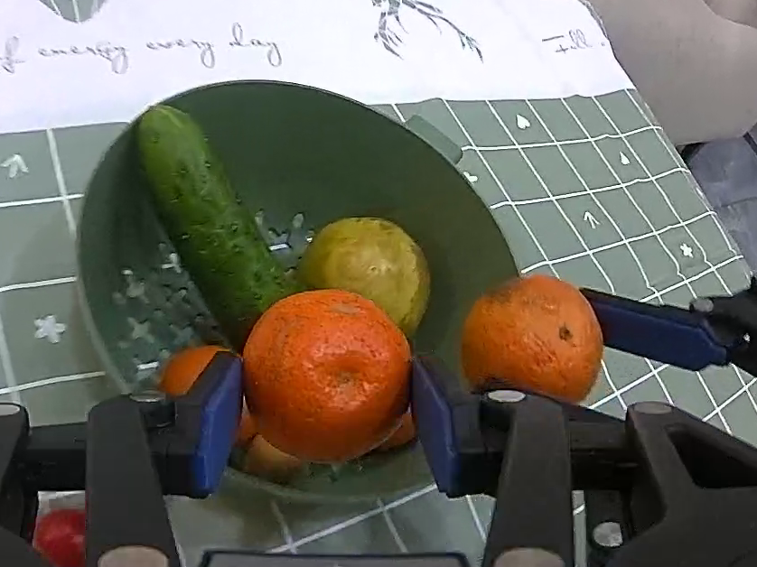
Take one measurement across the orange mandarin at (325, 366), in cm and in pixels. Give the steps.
True size ≈ 4.0 cm
Opposite edges: (325, 289), (327, 463)
Apparent size = √((327 - 325)² + (463 - 289)²) = 174 px
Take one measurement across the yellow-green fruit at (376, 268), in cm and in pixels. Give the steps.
True size ≈ 6.1 cm
Opposite edges: (311, 239), (430, 292)
Apparent size = √((430 - 311)² + (292 - 239)²) = 130 px
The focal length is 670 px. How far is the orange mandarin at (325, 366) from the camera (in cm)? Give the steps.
Distance from the camera = focal length × true size / apparent size = 670 × 4.0 / 174 = 15.4 cm
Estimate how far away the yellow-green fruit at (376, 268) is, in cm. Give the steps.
Distance from the camera = focal length × true size / apparent size = 670 × 6.1 / 130 = 31.4 cm
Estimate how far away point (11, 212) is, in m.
0.311
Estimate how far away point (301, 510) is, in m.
0.276
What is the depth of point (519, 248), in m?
0.429
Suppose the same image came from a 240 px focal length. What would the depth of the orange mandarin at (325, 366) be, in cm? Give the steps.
Distance from the camera = focal length × true size / apparent size = 240 × 4.0 / 174 = 5.5 cm
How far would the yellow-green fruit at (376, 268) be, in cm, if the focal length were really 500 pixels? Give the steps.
Distance from the camera = focal length × true size / apparent size = 500 × 6.1 / 130 = 23.5 cm
